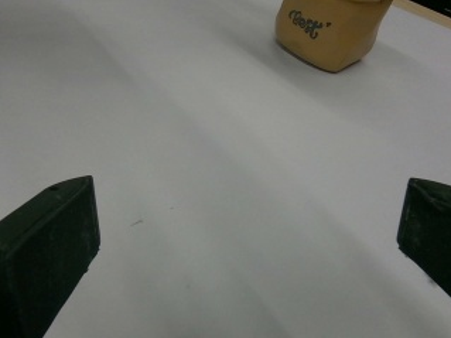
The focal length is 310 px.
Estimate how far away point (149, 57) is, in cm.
25.2
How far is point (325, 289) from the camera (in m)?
0.141
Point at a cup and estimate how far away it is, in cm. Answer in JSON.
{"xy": [330, 31], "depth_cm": 23.2}
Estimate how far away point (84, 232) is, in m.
0.082
